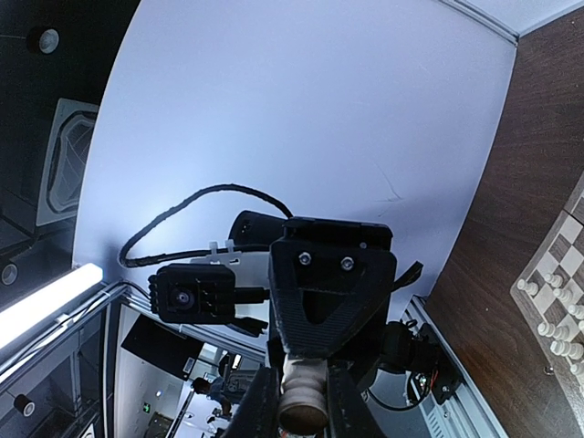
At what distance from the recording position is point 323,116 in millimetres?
645

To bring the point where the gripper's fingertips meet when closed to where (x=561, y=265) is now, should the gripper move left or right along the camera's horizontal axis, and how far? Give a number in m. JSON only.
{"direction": "right", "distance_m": 0.332}

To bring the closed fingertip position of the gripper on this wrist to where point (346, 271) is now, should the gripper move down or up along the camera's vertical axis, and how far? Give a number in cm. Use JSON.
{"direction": "up", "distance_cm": 2.7}

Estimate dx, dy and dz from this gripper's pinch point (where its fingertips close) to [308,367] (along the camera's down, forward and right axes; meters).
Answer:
(-0.005, 0.001, 0.002)

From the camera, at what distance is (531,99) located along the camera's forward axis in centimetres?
46.1

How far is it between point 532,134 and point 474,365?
42.2cm

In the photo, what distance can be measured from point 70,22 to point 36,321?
5.983 feet

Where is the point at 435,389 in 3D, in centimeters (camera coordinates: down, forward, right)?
(31.2, 46.1, 25.2)

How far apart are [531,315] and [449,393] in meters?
0.207

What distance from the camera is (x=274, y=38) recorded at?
0.617 meters

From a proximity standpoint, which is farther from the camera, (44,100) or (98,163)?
(44,100)

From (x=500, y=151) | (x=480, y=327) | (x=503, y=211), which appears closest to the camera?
(x=480, y=327)

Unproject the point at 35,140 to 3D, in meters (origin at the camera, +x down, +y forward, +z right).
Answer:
(-0.476, 1.427, -1.647)

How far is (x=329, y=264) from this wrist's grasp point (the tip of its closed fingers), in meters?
0.071

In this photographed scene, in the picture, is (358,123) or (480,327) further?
(358,123)

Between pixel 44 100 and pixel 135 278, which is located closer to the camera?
pixel 135 278

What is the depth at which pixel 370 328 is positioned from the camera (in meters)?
0.163

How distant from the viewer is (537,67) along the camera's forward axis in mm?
447

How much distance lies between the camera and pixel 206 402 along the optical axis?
3.369 meters

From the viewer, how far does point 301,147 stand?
2.157 ft

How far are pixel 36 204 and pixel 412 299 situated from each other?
2295mm

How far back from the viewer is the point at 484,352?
39.6 cm

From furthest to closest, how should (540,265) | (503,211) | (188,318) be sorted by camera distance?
(503,211) → (540,265) → (188,318)

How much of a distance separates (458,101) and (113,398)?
5316mm

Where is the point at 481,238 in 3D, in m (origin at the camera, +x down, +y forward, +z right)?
(0.043, 0.531, 0.361)

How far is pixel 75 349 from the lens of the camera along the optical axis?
2793 millimetres

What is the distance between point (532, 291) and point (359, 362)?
0.328 m
